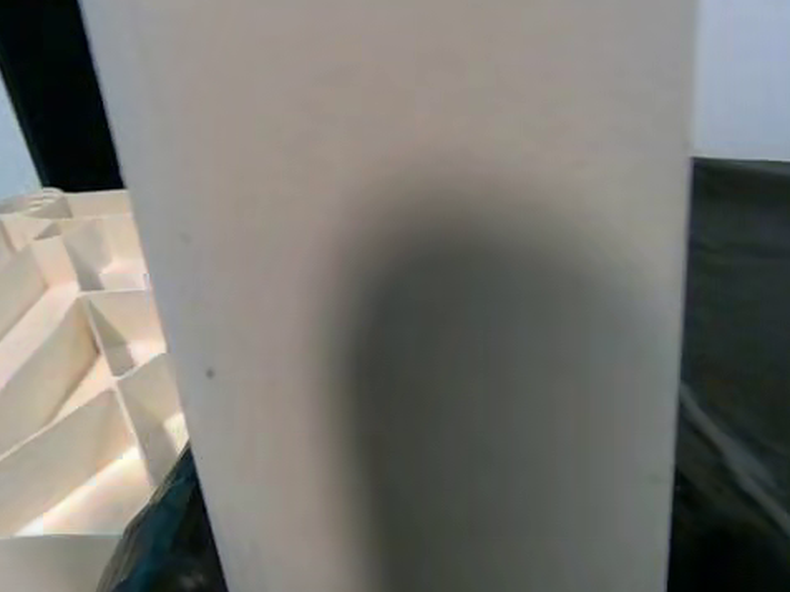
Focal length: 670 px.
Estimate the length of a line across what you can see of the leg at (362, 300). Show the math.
Actual span ~ 4.5 cm
Opposite edges: (156, 300), (682, 300)
Span in the image = 682 - 156 = 526 px
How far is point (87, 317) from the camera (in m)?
0.348
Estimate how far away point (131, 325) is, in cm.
35.1
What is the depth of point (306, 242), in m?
0.052
